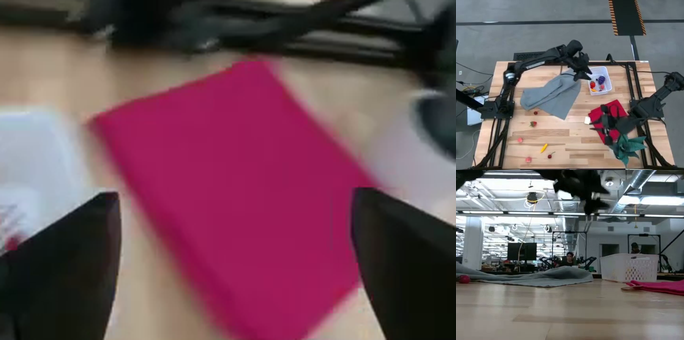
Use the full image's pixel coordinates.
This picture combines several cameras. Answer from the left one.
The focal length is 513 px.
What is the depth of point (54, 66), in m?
0.453
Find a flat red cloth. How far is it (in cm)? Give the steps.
Position in the image: (239, 197)
Endpoints: (184, 86), (331, 311)
Apparent size = sqrt((331 - 184)^2 + (311 - 86)^2) = 269 px
Physical size: about 23.1 cm
Depth = focal length * physical size / apparent size = 513 * 23.1 / 269 = 44.1 cm
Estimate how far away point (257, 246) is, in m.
0.407
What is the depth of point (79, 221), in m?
0.088
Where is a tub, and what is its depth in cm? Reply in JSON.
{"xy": [7, 142], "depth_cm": 32.8}
